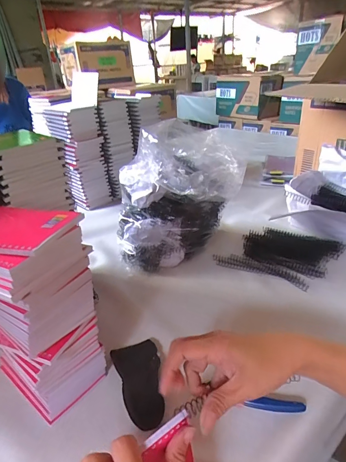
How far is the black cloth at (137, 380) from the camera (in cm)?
39.1
